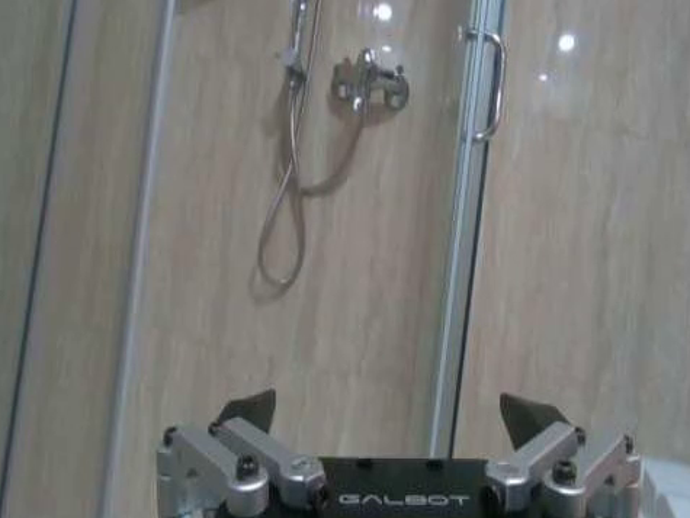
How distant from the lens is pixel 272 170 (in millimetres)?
1236

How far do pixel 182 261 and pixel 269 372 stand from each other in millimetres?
314

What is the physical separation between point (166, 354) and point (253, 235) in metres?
0.32

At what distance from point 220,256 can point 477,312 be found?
2.180 ft

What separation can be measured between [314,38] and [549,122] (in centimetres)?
63.2

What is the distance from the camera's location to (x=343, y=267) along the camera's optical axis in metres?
1.20

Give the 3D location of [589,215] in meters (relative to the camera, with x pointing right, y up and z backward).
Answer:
(0.614, 0.083, -1.167)

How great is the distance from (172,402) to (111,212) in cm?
38.9

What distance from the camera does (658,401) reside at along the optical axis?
1.12 m

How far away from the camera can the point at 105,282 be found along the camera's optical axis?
44.25 inches

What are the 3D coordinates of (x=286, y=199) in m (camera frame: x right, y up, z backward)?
(-0.150, 0.116, -1.227)

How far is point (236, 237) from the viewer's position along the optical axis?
1.24 metres

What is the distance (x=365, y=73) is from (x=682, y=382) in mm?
961

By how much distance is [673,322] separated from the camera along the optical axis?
113.1 cm

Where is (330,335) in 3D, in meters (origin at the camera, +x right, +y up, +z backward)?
(-0.037, -0.144, -1.194)

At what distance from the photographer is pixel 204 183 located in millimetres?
1252

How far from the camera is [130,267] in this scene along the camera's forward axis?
50.9 cm

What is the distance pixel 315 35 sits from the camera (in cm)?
124.6
